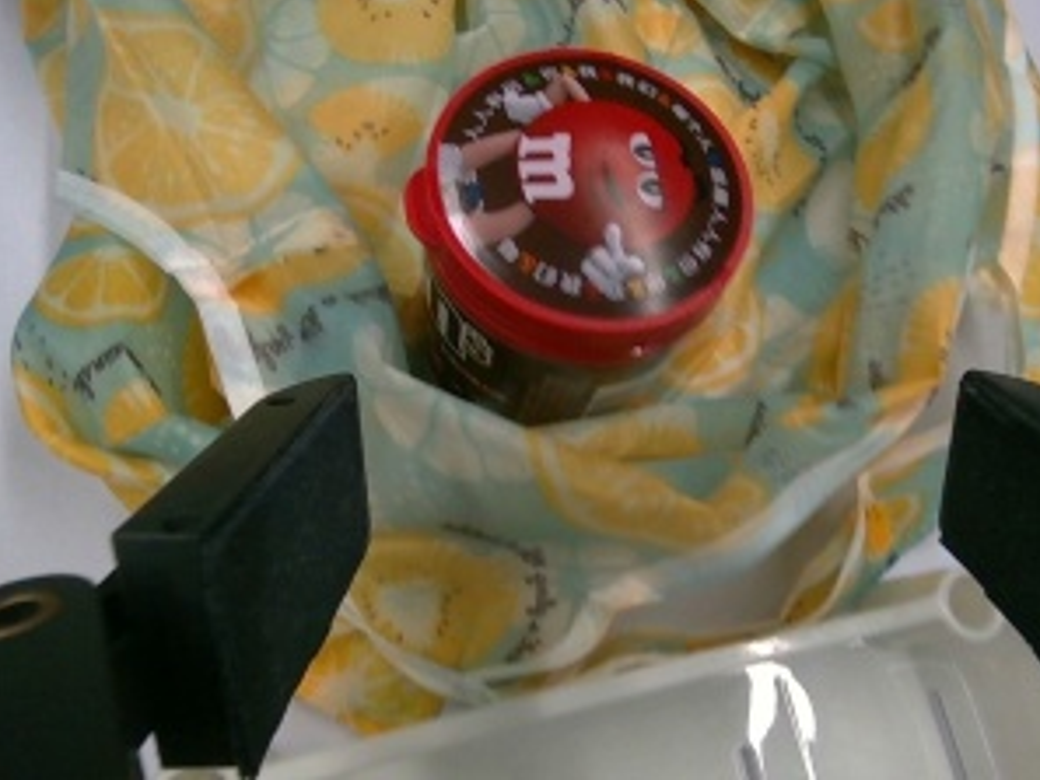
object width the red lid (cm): 6.0
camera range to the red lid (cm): 14.0
